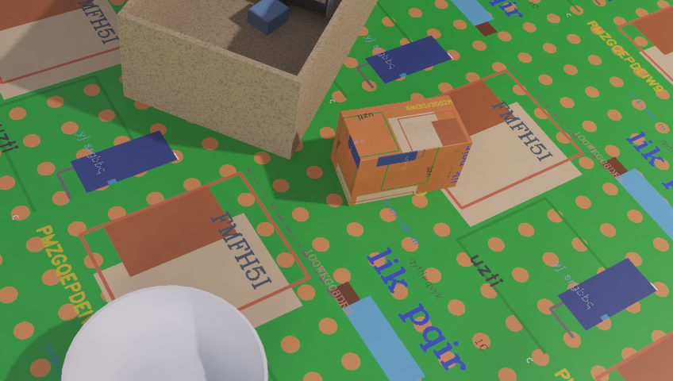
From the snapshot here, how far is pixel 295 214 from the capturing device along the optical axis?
35.95 inches

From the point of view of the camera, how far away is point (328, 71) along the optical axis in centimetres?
97.9

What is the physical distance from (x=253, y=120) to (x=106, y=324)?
0.270m

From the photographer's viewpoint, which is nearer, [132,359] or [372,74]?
[132,359]

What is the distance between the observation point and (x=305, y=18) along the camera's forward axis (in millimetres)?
1088

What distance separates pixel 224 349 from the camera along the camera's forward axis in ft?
2.607

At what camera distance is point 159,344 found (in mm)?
800

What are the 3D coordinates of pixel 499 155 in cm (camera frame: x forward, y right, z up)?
(99.9, 18.5, 4.0)

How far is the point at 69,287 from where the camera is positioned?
82.9 cm

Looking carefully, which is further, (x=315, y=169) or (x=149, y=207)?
(x=315, y=169)

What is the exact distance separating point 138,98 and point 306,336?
336 millimetres

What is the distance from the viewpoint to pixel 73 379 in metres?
0.740

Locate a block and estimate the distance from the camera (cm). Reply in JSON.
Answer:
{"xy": [267, 15], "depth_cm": 104.9}

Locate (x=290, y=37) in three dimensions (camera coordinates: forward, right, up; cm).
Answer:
(106.5, -5.5, 18.4)

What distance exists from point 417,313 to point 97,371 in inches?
11.99

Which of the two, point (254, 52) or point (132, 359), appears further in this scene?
point (254, 52)

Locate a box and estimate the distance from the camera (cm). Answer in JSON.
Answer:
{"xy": [399, 149], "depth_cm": 88.3}

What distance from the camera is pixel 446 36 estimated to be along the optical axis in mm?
1107

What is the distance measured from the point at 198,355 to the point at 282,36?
431mm
